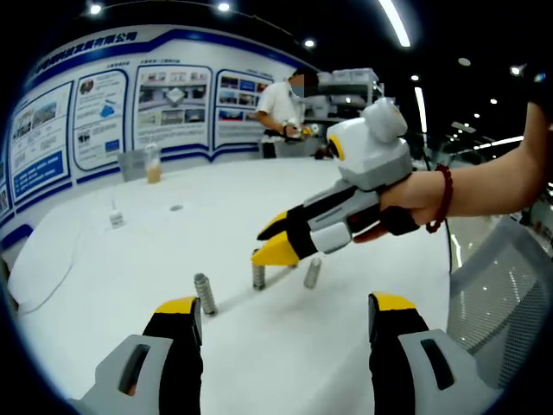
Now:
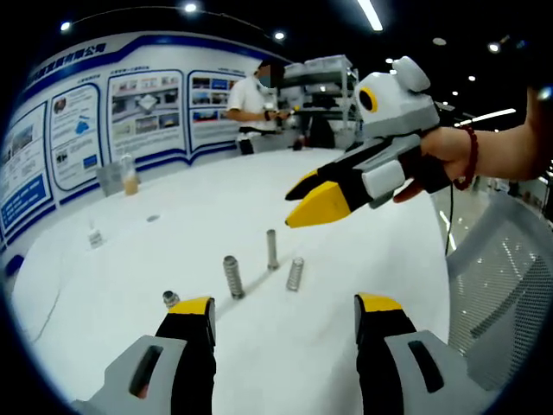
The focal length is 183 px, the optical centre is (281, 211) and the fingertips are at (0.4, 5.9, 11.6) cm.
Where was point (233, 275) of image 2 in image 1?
[258, 266]
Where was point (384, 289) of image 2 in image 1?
[397, 291]
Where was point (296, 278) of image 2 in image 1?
[313, 277]
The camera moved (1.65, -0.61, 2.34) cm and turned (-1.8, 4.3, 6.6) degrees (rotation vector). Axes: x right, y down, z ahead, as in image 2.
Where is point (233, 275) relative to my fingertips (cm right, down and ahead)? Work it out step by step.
Same point in image 1: (258, 266)
Lens distortion: too large to triangulate
Depth: about 18.3 cm
Right of the camera: about -5.1 cm
Down from the camera: about 6.8 cm
Offset = (right, down, depth) - fingertips = (-5.1, 6.8, 18.3) - (0.4, 5.9, 11.6) = (-5.5, 0.9, 6.7) cm
Is that point where the fingertips would close? no
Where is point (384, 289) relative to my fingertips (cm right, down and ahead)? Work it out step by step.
Same point in image 1: (397, 291)
Lens distortion: too large to triangulate
Depth: about 19.2 cm
Right of the camera: about 13.3 cm
Down from the camera: about 9.9 cm
Offset = (right, down, depth) - fingertips = (13.3, 9.9, 19.2) - (0.4, 5.9, 11.6) = (12.9, 4.0, 7.6) cm
Is that point where the fingertips would close? no
